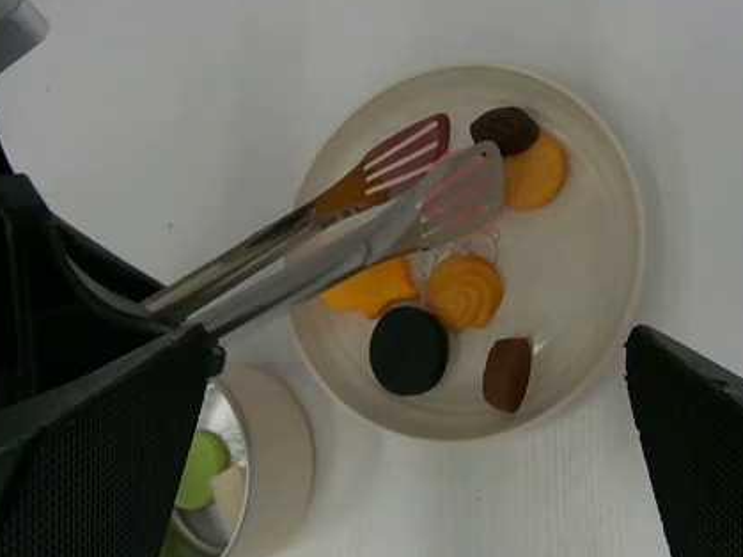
**tool tip to the steel lunch box at pixel (279, 465), distance please
Reply in plain English.**
Distance from the fingertips to the steel lunch box at pixel (279, 465): 23.8 centimeters.

**How far is the cream plate at pixel (598, 261) from my fingertips? Use a full sentence.**
The straight-line distance between the gripper tips and the cream plate at pixel (598, 261) is 21.4 centimeters.

